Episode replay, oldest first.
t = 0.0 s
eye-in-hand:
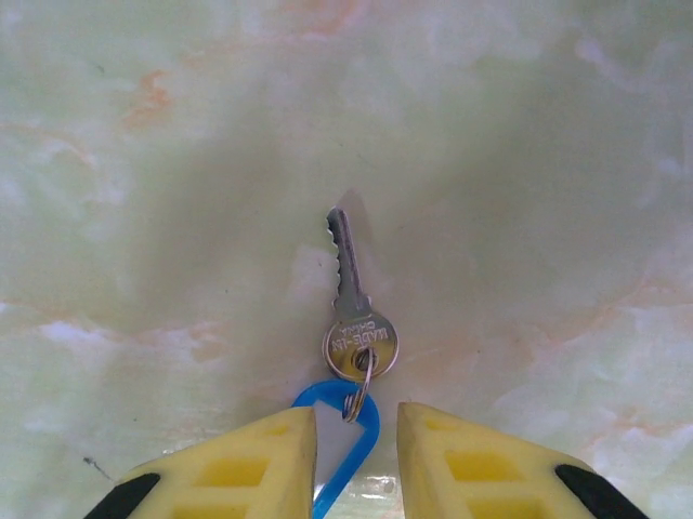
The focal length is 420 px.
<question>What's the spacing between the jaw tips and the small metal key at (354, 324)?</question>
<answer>about 2.3 cm</answer>
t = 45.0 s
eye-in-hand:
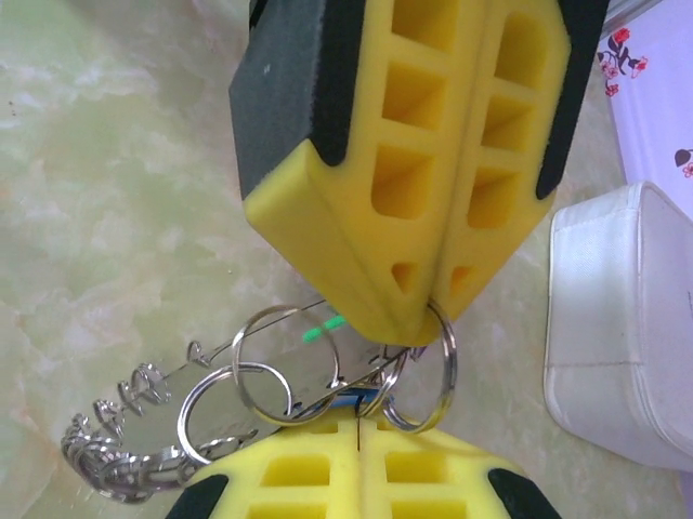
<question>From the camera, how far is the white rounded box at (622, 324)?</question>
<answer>about 36.1 cm</answer>
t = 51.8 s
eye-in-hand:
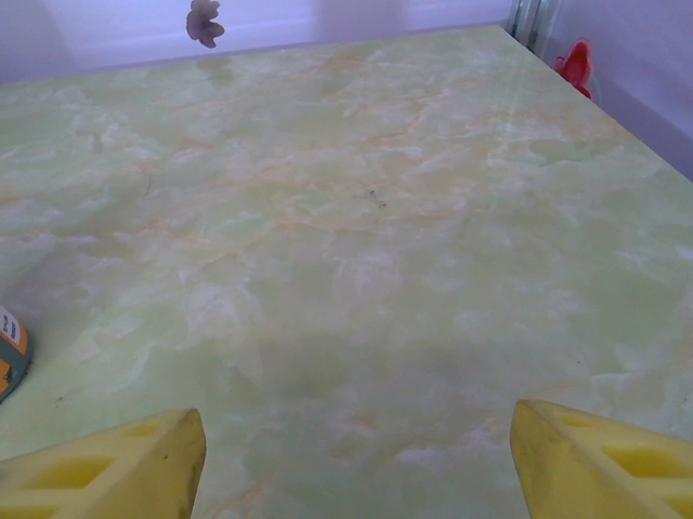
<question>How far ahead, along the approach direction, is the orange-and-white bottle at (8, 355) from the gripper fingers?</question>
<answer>about 6.5 cm</answer>
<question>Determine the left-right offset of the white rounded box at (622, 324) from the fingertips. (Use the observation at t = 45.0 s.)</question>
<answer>23.5 cm to the right</answer>
